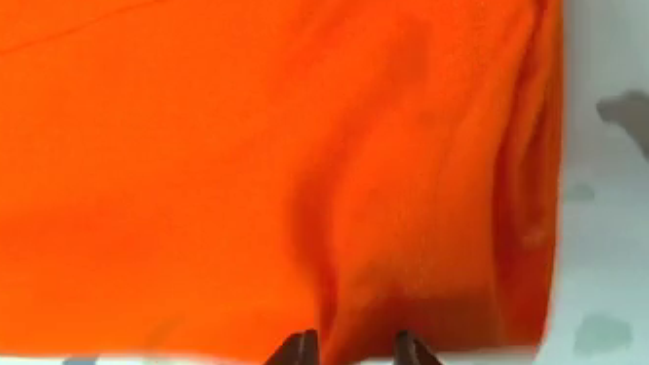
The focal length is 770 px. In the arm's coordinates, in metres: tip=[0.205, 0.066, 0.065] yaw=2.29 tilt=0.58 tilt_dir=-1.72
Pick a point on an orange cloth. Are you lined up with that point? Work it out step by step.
Orange cloth: at (114, 59)
Going straight down, the gripper lands at: (386, 298)
Gap right in the picture ≈ -0.091 m
Gap up in the picture ≈ 0.037 m
Picture right, in the arm's axes = (cos(yaw), sin(yaw)) = (cos(2.29), sin(2.29)) = (-0.659, 0.752)
Picture up, in the arm's axes = (-sin(yaw), cos(yaw)) = (-0.752, -0.659)
Move = gap right · picture right + gap up · picture up = -0.091 · (-0.659, 0.752) + 0.037 · (-0.752, -0.659) = (0.032, -0.093) m
Goal = tip + move = (0.205, 0.066) + (0.032, -0.093) = (0.237, -0.027) m
Distance to move = √(0.032² + (-0.093)²) = 0.098 m
Lined up (within 0.02 m)? 0.098 ≥ 0.02, so no
